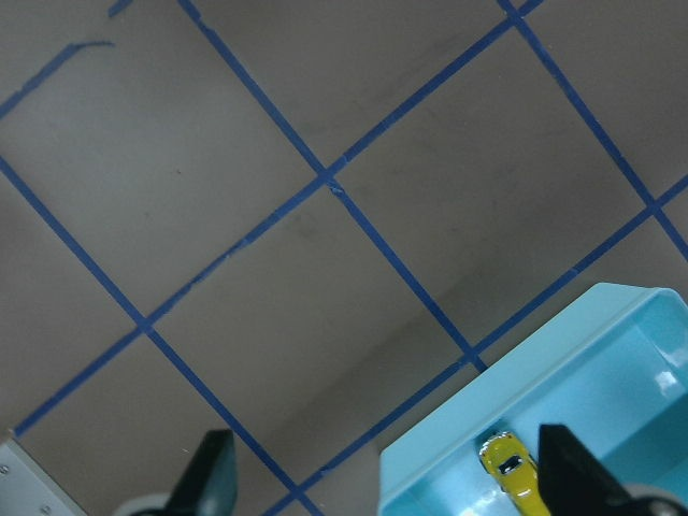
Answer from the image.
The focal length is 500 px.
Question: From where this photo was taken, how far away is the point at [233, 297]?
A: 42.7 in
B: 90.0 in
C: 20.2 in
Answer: C

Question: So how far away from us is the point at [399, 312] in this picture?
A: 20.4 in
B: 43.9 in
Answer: A

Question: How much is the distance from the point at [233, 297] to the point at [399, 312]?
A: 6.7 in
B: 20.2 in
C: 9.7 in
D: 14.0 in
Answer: A

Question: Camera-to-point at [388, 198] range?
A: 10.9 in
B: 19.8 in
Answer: B

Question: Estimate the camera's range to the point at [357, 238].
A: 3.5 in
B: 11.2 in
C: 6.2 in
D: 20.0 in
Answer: D

